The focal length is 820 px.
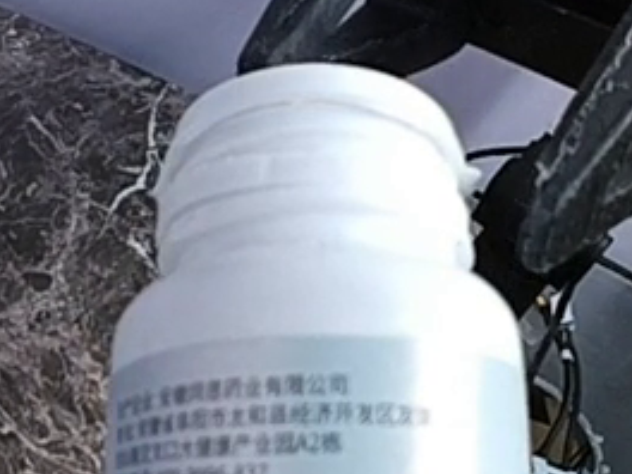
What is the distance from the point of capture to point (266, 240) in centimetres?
8.5

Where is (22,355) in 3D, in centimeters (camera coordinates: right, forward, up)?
(-14.6, 39.0, -5.8)

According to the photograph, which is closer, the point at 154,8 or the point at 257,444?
the point at 257,444

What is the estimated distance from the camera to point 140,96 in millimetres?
638

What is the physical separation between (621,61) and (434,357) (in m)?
0.057

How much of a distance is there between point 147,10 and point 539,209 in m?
0.672

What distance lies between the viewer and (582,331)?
684 millimetres

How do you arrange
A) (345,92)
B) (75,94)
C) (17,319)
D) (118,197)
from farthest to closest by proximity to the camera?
(75,94) > (118,197) > (17,319) > (345,92)

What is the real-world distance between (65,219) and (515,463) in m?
0.439

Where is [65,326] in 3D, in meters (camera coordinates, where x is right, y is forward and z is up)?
(-0.132, 0.418, -0.047)

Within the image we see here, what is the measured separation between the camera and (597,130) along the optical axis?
10.6 cm

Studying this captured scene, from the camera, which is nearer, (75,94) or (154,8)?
(75,94)

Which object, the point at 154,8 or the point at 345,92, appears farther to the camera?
the point at 154,8

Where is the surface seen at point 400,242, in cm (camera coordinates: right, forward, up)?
(0.9, 8.8, -0.1)

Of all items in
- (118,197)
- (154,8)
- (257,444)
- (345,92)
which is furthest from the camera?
(154,8)

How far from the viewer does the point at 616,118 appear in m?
0.106

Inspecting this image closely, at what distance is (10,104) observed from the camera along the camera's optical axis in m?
0.546

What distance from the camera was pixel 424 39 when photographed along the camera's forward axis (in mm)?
172

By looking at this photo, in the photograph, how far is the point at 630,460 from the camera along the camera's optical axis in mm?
568

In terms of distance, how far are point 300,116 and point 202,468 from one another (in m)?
0.040

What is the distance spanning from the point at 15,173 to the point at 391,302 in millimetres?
459

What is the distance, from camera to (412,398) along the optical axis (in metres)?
0.075
